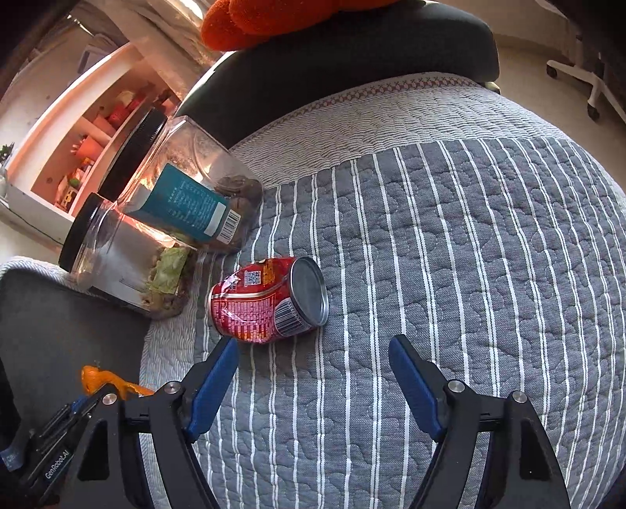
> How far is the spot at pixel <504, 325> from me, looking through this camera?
124 millimetres
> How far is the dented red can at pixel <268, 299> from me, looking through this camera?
159 millimetres
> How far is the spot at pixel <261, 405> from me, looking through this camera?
180 millimetres
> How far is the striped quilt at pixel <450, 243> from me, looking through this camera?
159 millimetres
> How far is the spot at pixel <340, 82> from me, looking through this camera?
251 millimetres
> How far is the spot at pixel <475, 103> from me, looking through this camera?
173 millimetres
